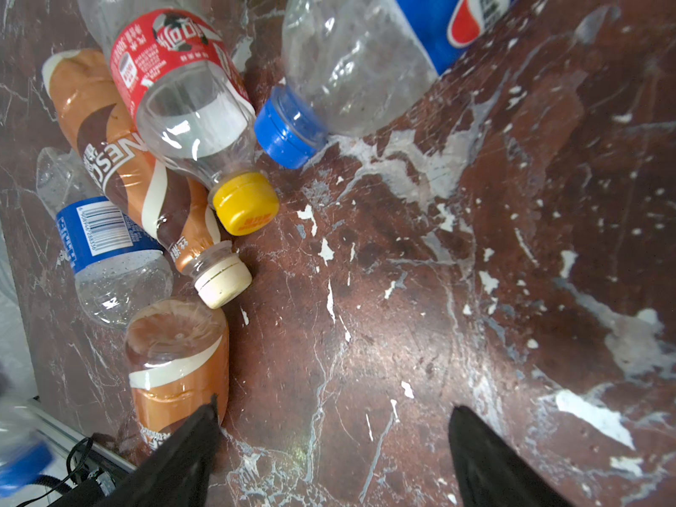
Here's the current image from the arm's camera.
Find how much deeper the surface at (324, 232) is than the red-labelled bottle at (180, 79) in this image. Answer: 4.0 cm
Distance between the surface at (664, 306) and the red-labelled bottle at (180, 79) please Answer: 20.4 cm
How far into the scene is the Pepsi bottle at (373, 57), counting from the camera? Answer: 9.3 cm
